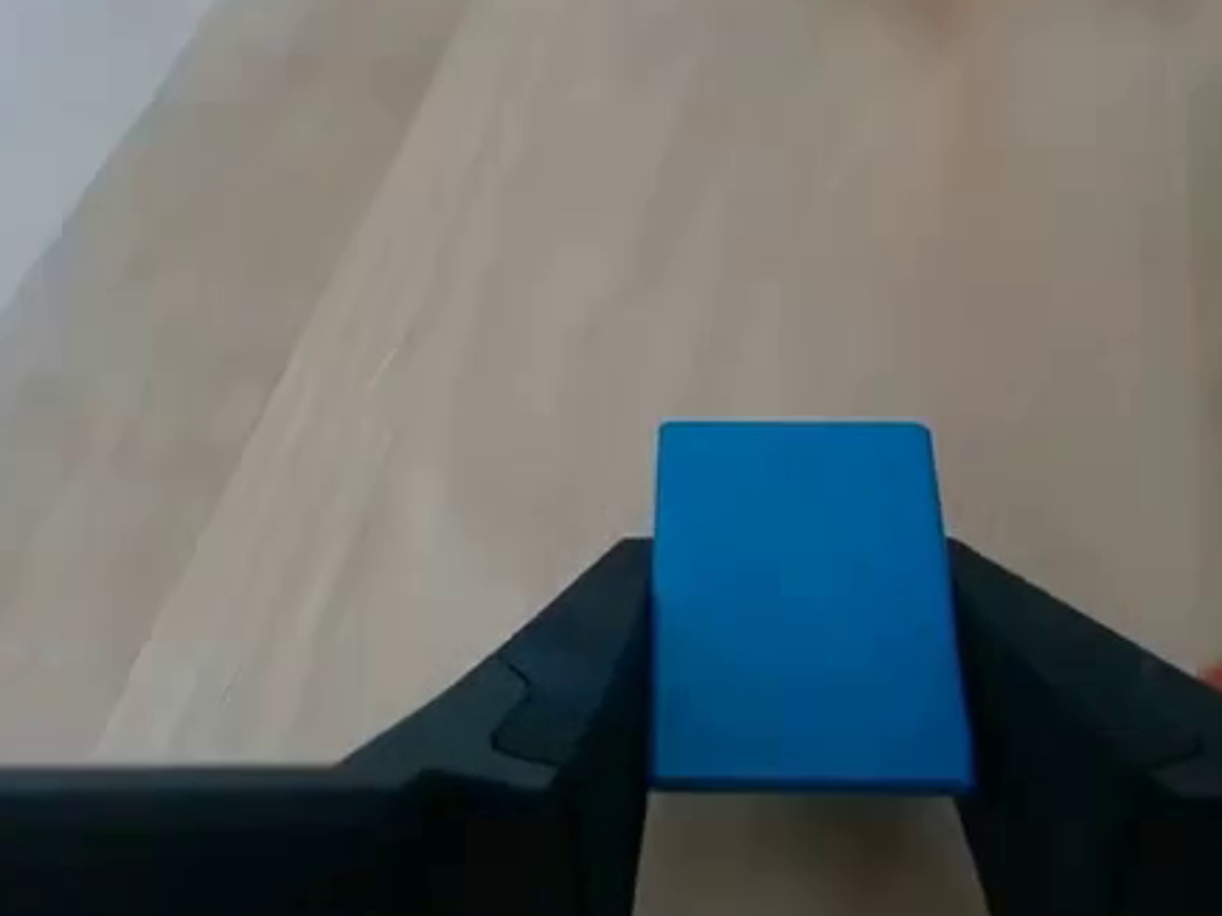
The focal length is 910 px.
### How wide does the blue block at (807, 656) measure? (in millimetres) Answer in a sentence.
For the blue block at (807, 656), the width is 29 millimetres.

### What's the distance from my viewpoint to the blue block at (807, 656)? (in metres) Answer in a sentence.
Looking through the camera, the blue block at (807, 656) is about 0.087 metres away.

